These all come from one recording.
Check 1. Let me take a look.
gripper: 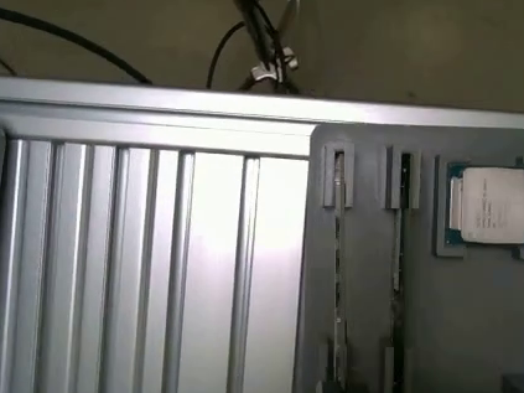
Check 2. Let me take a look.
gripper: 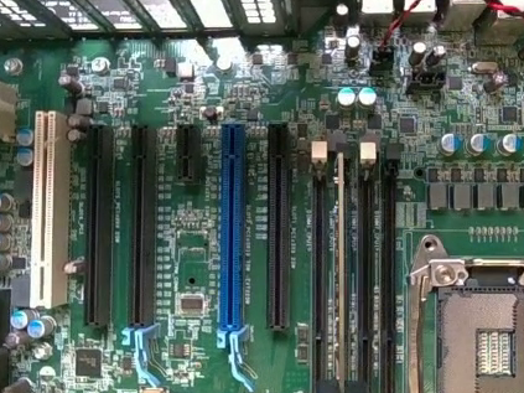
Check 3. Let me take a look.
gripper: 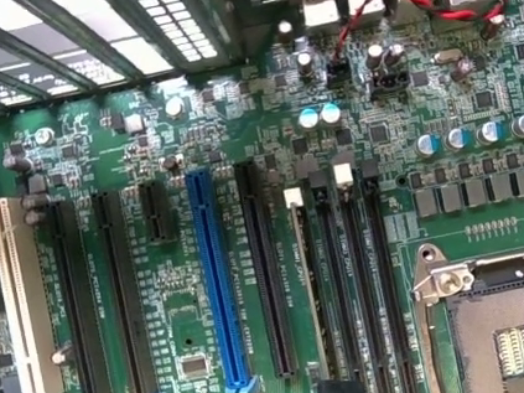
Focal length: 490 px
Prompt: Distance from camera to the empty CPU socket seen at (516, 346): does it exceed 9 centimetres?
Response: Yes.

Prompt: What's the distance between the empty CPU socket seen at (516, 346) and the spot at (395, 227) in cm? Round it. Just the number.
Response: 7

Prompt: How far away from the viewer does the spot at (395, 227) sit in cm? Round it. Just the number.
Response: 20

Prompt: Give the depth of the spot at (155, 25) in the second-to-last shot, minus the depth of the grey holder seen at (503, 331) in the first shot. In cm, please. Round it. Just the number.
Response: -5

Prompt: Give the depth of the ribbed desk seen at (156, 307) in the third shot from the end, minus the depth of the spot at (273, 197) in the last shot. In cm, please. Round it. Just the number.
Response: 9

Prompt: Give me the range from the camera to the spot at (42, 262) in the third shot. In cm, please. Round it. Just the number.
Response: 22

